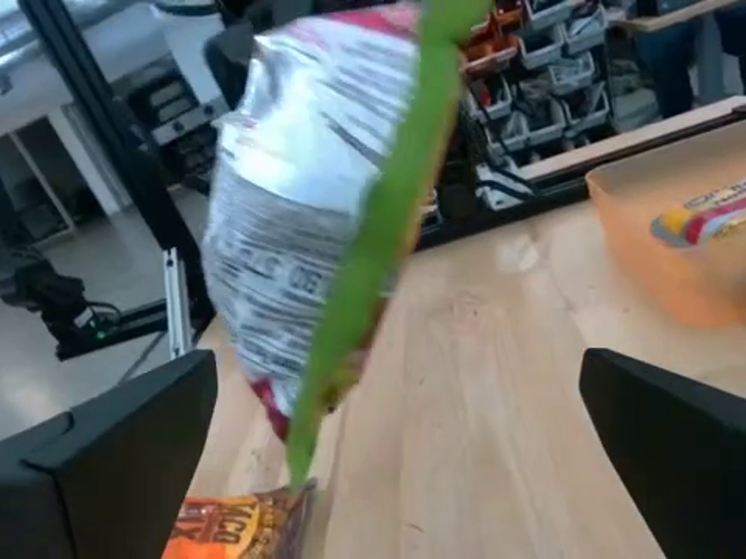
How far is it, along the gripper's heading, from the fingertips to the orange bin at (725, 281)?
20 cm.
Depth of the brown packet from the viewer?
31 cm.
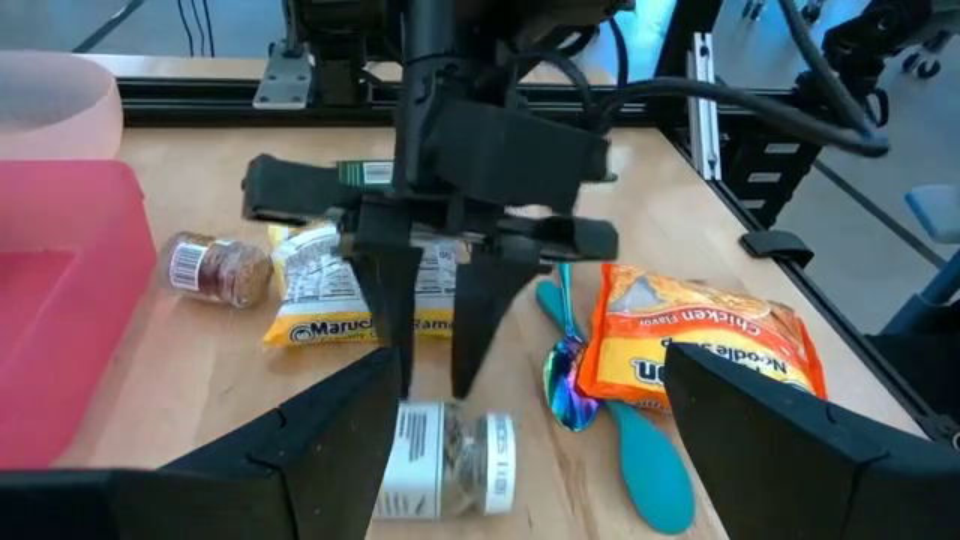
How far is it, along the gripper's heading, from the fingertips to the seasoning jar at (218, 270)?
18 cm.
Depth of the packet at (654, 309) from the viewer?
30 cm.
